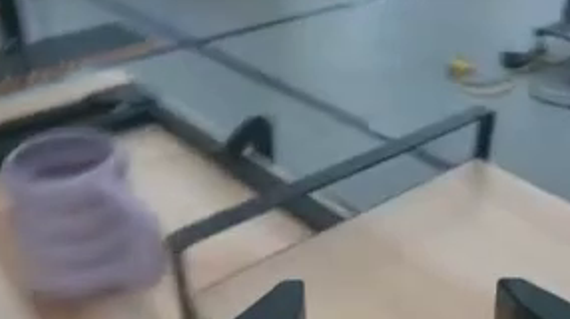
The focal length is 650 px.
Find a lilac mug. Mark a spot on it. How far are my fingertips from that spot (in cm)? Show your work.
Where the fingertips would meet: at (402, 302), depth ≈ 10.9 cm
Lilac mug: at (86, 226), depth ≈ 45.3 cm
Ahead = object depth − fingertip depth = 45.3 − 10.9 = 34.4 cm
Right of the fingertips ≈ -18.8 cm
Down from the fingertips ≈ 0.6 cm
Distance = √(ahead² + right² + down²) = √(34.4² + (-18.8)² + 0.6²) = 39.2 cm
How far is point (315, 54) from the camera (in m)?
3.428
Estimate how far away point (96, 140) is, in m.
0.486
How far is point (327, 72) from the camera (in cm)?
321.9
